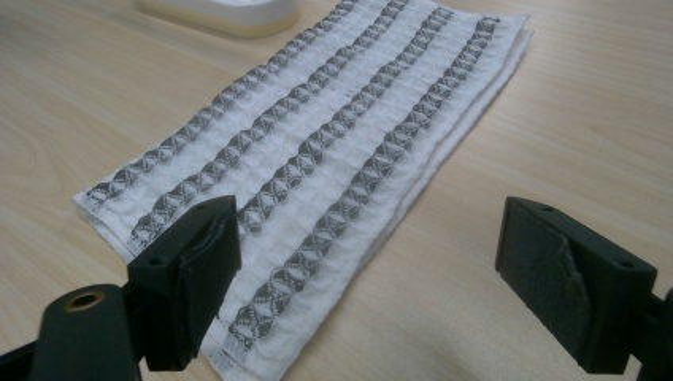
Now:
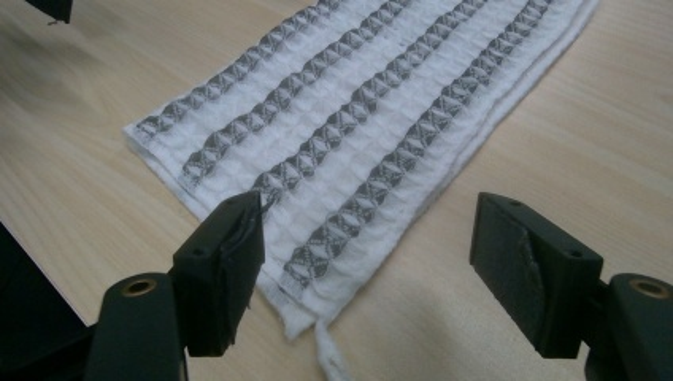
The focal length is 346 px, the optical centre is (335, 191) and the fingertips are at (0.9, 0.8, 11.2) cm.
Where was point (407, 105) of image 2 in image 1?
[351, 154]
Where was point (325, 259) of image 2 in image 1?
[269, 317]
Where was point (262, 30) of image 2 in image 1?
[216, 91]
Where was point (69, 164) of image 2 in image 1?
[15, 237]
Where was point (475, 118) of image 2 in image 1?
[417, 161]
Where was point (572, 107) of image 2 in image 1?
[510, 143]
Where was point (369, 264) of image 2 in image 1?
[312, 318]
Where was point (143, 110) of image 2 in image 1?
[97, 176]
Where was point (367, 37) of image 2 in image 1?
[314, 90]
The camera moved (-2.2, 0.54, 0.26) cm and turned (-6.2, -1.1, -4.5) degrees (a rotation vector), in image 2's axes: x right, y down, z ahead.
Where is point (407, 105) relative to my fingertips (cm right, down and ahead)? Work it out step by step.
Match in image 1: (351, 154)
Lens distortion: small
With the camera's turn undone = (351, 154) rotated by (6.2, 1.1, 4.5) degrees = (362, 117)
Shift in x = 362 - 407 = -45 px
Pixels from centre = 362 - 335 = 27 px
Depth = (focal length * move right - pixels from centre * move ahead) / shift = (346 * (-2.2) - 27 * 0.26) / (-45) = (-761.2 - 7.02) / (-45) = -768.22 / (-45) = 17.1 cm
Right of the camera = (x - centre x) * depth / focal length = (407 - 335) * 17.1 / 346 = 3.6 cm
Down from the camera = (y - centre y) * depth / focal length = (105 - 191) * 17.1 / 346 = -4.3 cm
Offset = (right, down, depth) - fingertips = (3.6, -4.3, 17.1) - (0.9, 0.8, 11.2) = (2.7, -5.1, 5.9) cm
Is that point where the fingertips would close? no
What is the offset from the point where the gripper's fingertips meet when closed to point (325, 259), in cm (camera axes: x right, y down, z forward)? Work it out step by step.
Match in image 1: (269, 317)
Lens distortion: small
With the camera's turn undone = (269, 317) rotated by (6.2, 1.1, 4.5) degrees = (270, 271)
Shift in x = 270 - 325 = -55 px
Pixels from centre = 270 - 335 = -65 px
Depth = (focal length * move right - pixels from centre * move ahead) / shift = (346 * (-2.2) - (-65) * 0.26) / (-55) = (-761.2 - (-16.9)) / (-55) = -744.3 / (-55) = 13.5 cm
Right of the camera = (x - centre x) * depth / focal length = (325 - 335) * 13.5 / 346 = -0.4 cm
Down from the camera = (y - centre y) * depth / focal length = (259 - 191) * 13.5 / 346 = 2.7 cm
Offset = (right, down, depth) - fingertips = (-0.4, 2.7, 13.5) - (0.9, 0.8, 11.2) = (-1.3, 1.9, 2.3) cm
Is that point where the fingertips would close? no
